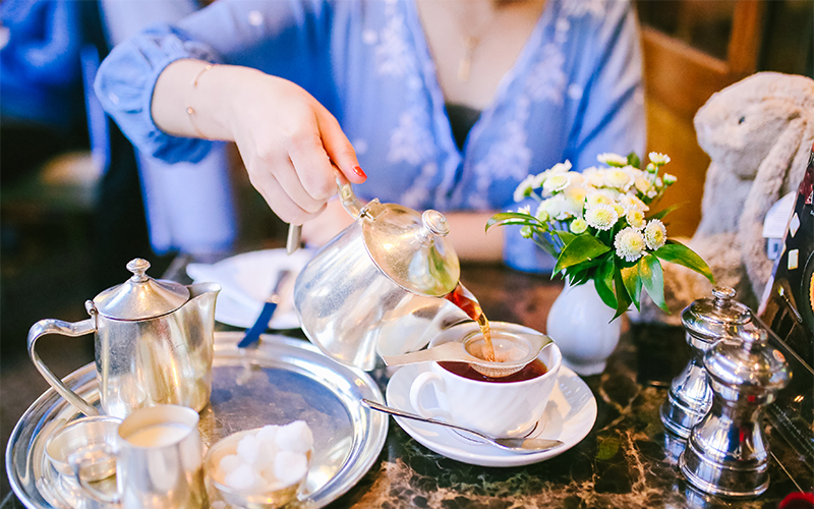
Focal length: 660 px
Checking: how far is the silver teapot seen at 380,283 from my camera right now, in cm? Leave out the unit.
45.6
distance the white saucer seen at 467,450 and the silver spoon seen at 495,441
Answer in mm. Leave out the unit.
20
